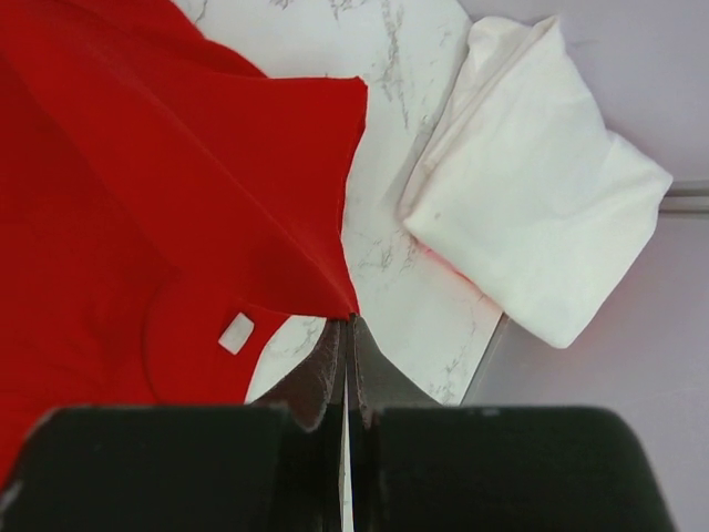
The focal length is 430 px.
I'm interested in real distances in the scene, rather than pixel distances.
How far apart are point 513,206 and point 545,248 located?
5.3 centimetres

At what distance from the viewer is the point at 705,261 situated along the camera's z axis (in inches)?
16.98

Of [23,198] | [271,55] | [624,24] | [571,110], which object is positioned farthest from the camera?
[571,110]

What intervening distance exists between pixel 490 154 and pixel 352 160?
119 millimetres

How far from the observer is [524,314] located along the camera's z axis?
1.324 ft

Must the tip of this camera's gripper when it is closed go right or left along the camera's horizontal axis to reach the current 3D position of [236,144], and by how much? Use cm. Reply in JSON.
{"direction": "left", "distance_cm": 7.1}

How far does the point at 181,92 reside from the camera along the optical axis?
0.261 metres

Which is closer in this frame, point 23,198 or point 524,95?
point 23,198

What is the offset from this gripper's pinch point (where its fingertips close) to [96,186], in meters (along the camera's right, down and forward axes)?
(-0.153, -0.069, 0.111)

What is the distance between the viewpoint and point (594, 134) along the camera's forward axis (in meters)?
0.403

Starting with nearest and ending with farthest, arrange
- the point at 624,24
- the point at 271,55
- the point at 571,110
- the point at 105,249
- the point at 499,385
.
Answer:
the point at 105,249
the point at 271,55
the point at 624,24
the point at 571,110
the point at 499,385

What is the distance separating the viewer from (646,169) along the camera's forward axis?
0.418 meters

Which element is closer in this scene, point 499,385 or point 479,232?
point 479,232

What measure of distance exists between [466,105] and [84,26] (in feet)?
0.932

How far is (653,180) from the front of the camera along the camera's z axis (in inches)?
16.44

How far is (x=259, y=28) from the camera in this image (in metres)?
0.305

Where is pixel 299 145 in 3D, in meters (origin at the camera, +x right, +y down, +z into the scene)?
(-0.035, -0.082, 0.291)

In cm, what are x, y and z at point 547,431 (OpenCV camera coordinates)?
(1.5, 1.2, 3.2)

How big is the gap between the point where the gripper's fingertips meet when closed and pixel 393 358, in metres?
0.271

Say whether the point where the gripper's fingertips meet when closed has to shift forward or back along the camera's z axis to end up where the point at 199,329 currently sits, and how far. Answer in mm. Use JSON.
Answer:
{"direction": "forward", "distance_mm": 154}

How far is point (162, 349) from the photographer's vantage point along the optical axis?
292mm

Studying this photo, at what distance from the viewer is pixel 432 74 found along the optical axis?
1.288ft

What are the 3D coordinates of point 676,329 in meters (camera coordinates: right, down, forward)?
(0.317, 0.061, 0.419)

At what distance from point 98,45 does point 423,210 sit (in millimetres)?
236

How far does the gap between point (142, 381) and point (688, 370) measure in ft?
1.526

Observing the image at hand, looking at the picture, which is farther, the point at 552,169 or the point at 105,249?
the point at 552,169

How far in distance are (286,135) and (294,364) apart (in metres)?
0.178
